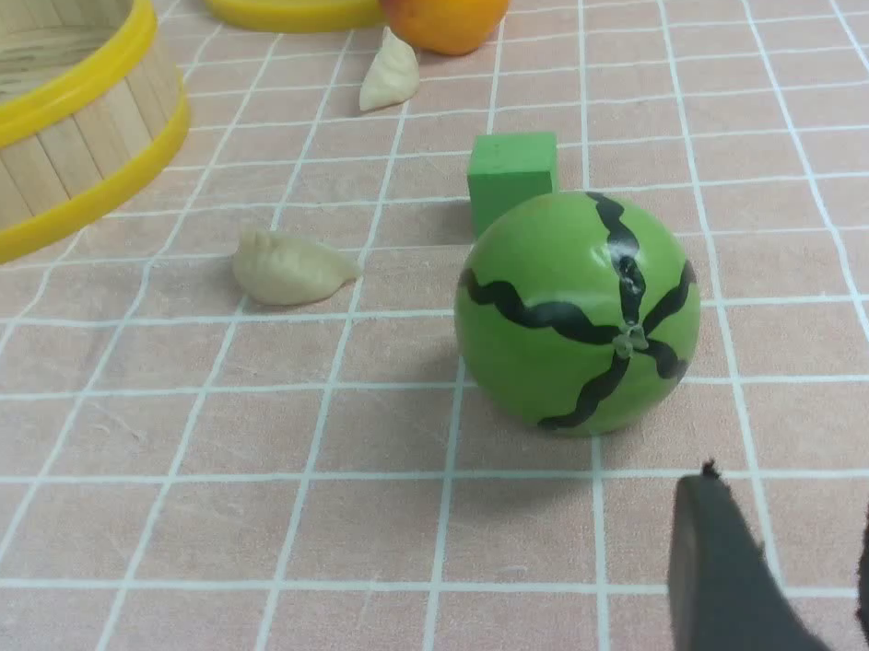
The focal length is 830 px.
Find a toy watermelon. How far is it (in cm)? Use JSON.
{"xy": [579, 310], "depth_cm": 23.0}
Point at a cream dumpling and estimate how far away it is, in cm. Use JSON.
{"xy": [293, 270], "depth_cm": 34.2}
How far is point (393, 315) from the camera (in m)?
0.340
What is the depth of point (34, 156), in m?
0.377
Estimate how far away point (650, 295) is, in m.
0.233
